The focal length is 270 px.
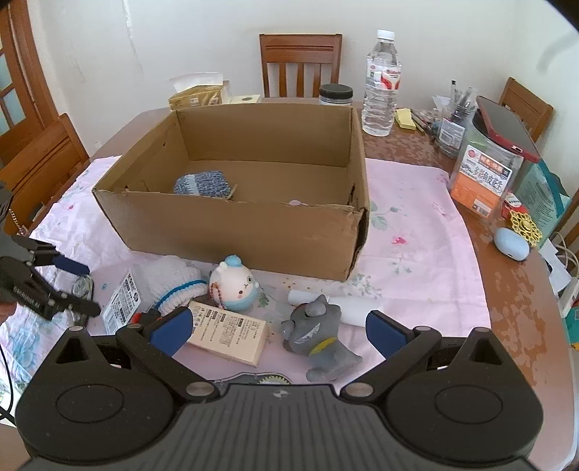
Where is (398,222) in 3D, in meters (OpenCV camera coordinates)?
(0.154, -0.034, 0.329)

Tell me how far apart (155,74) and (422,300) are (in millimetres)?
1649

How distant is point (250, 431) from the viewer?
4.3cm

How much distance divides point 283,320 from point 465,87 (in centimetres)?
145.2

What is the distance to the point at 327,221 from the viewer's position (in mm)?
211

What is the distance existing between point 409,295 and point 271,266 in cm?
15.1

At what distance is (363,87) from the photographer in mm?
1108

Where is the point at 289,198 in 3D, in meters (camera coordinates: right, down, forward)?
(0.012, -0.069, 0.368)

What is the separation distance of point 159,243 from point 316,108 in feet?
0.900

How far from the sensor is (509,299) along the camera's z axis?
24.0 centimetres

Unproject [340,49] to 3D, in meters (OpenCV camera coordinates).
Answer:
(0.273, -0.898, 0.956)

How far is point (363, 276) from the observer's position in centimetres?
28.1

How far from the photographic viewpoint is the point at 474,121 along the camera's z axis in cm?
26.8

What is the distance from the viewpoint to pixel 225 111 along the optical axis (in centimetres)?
36.7

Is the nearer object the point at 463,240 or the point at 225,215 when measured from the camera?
the point at 225,215

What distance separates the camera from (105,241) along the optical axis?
0.342m

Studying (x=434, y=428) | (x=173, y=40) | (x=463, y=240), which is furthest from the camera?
(x=173, y=40)

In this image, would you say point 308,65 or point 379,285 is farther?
point 308,65

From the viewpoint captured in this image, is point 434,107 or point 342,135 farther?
point 434,107

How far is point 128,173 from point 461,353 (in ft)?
1.216

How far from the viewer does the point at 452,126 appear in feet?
1.282

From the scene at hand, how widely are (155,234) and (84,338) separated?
0.229m

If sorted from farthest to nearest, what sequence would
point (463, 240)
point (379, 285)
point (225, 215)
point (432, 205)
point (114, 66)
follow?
point (114, 66)
point (432, 205)
point (463, 240)
point (379, 285)
point (225, 215)
